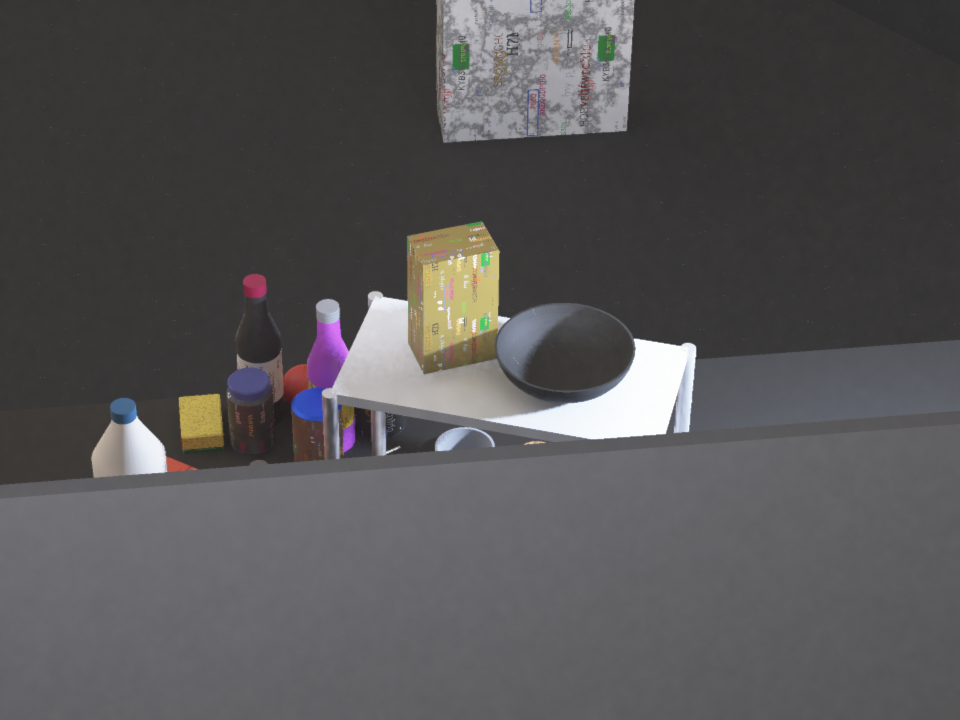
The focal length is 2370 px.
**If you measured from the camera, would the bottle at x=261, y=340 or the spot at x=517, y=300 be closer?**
bottle at x=261, y=340

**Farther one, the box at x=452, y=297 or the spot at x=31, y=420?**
spot at x=31, y=420

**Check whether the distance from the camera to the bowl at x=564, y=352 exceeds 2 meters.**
Yes

